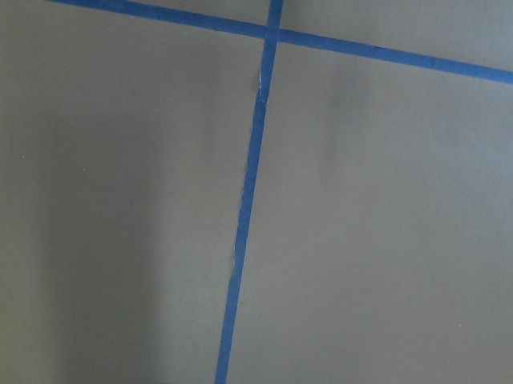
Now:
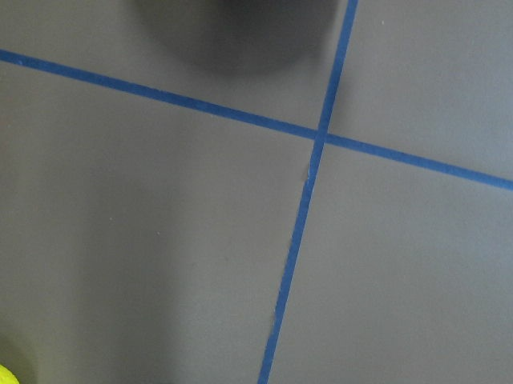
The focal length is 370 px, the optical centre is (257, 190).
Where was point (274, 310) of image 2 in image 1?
[234, 248]
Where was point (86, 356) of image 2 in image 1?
[23, 316]
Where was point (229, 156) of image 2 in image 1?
[160, 67]
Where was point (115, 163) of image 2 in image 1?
[21, 88]
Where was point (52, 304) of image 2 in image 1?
out of view
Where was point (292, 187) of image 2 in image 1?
[242, 101]
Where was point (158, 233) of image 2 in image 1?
[85, 169]
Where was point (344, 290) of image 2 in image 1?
[314, 219]
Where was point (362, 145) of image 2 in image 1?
[324, 40]
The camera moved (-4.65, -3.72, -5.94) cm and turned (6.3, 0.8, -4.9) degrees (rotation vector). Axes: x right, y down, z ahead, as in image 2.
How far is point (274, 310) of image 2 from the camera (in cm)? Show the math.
In image 1: (234, 248)
Lens distortion: small
Corrected for the turn = (234, 248) rotated by (-6.3, -0.8, 4.9) degrees = (221, 288)
Shift in x = 221 − 274 = -53 px
Pixels from centre = 221 − 257 = -36 px
Depth = (focal length × move right − pixels from centre × move ahead) / shift = (370 × (-4.65) − (-36) × (-5.94)) / (-53) = (-1720.5 − 213.84) / (-53) = -1934.34 / (-53) = 36.5 cm
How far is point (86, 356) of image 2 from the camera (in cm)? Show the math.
In image 1: (23, 316)
Lens distortion: small
Corrected for the turn = (23, 316) rotated by (-6.3, -0.8, 4.9) degrees = (-7, 343)
Shift in x = -7 − 86 = -93 px
Pixels from centre = -7 − 257 = -264 px
Depth = (focal length × move right − pixels from centre × move ahead) / shift = (370 × (-4.65) − (-264) × (-5.94)) / (-93) = (-1720.5 − 1568.16) / (-93) = -3288.66 / (-93) = 35.4 cm
